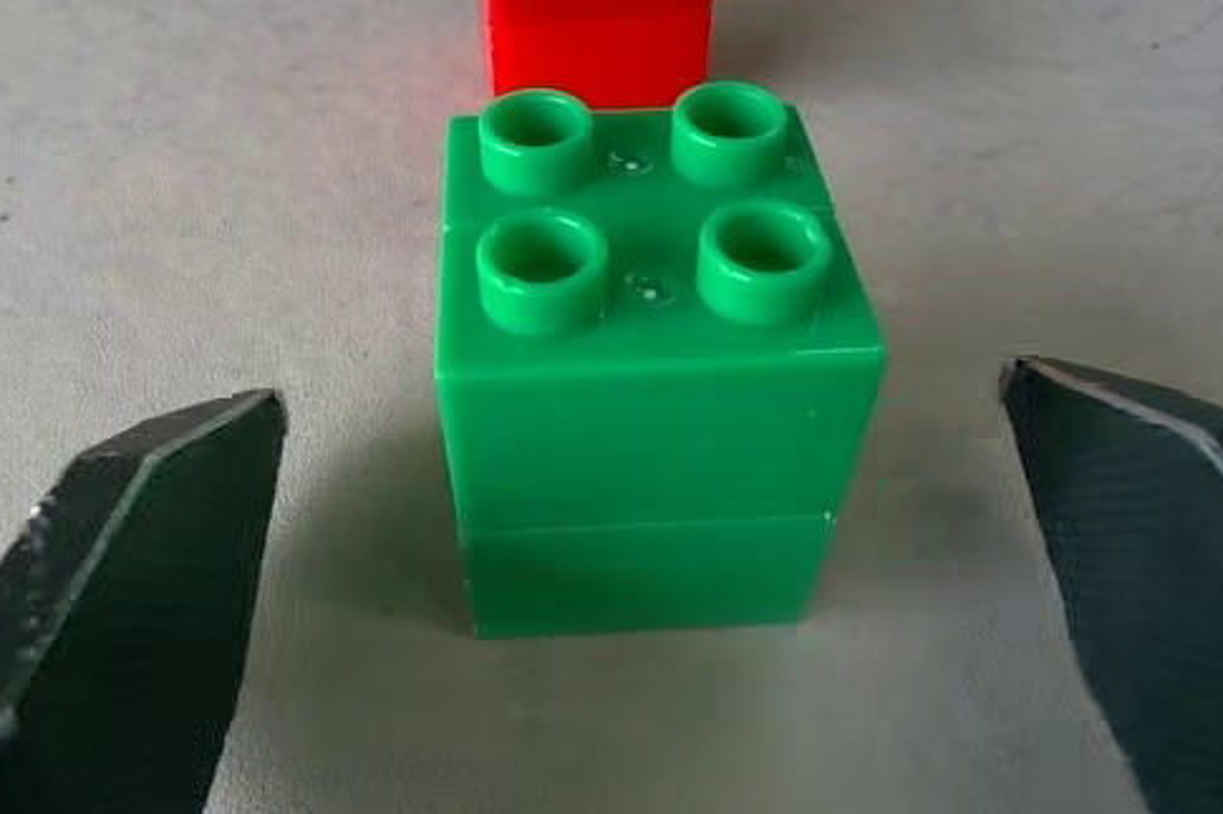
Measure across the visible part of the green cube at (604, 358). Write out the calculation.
Real span ≈ 3.4 cm
Edge pixels: (436, 366), (885, 346)
Span in pixels = √((885 − 436)² + (366 − 346)²) = 449 px
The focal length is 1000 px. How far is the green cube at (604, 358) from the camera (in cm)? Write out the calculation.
Distance from the camera = focal length × real span / span in pixels = 1000 × 3.4 / 449 = 7.6 cm
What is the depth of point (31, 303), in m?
0.13
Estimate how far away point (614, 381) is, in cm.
7.3
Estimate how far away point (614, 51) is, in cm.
14.2
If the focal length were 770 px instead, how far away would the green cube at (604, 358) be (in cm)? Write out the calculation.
Distance from the camera = focal length × real span / span in pixels = 770 × 3.4 / 449 = 5.8 cm
